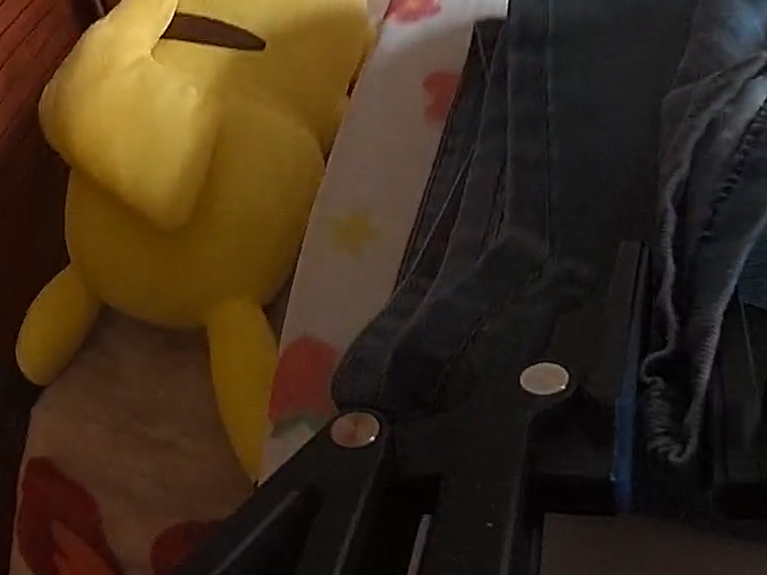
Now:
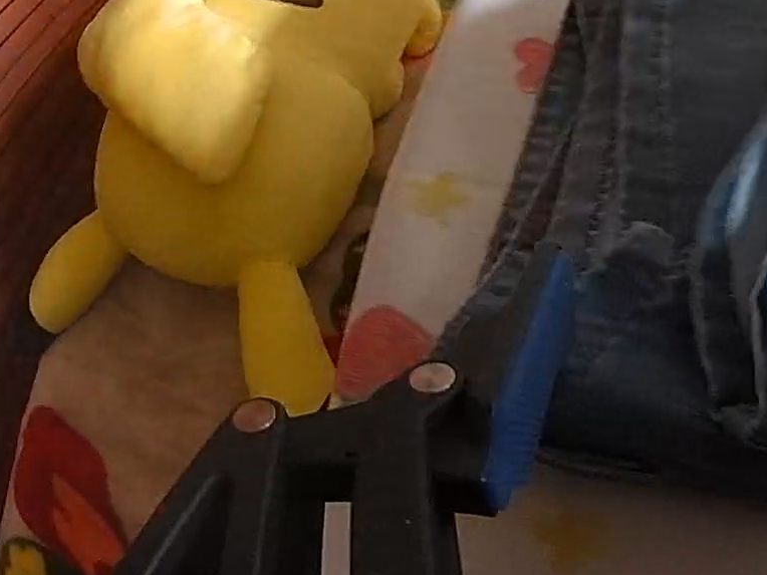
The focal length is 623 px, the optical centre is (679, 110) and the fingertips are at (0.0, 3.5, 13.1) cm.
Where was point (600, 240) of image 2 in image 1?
[489, 263]
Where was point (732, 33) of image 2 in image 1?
[620, 50]
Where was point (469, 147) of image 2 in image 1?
[380, 182]
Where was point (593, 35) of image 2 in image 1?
[489, 66]
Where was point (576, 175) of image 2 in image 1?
[470, 202]
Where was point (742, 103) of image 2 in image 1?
[631, 117]
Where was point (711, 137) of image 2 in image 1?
[598, 154]
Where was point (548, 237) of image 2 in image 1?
[444, 263]
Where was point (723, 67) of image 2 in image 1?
[611, 84]
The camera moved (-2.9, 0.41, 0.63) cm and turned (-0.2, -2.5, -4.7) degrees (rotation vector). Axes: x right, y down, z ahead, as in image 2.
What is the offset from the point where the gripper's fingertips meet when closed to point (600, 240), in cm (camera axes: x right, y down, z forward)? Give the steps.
In image 1: (489, 263)
Lens distortion: too large to triangulate
Estimated depth ≈ 15.7 cm
Right of the camera = (x - centre x) · depth / focal length = (600 - 679) · 15.7 / 623 = -2.0 cm
Down from the camera = (y - centre y) · depth / focal length = (240 - 110) · 15.7 / 623 = 3.3 cm
From the fingertips = (right, down, depth) - fingertips = (-2.0, 3.3, 15.7) - (0.0, 3.5, 13.1) = (-2.0, -0.2, 2.6) cm
Between the fingers? no
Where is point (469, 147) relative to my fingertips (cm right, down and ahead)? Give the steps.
In image 1: (380, 182)
Lens distortion: too large to triangulate
Estimated depth ≈ 20.4 cm
Right of the camera ≈ -7.2 cm
Down from the camera ≈ 1.3 cm
From the fingertips = (right, down, depth) - fingertips = (-7.2, 1.3, 20.4) - (0.0, 3.5, 13.1) = (-7.2, -2.2, 7.3) cm
Between the fingers? no
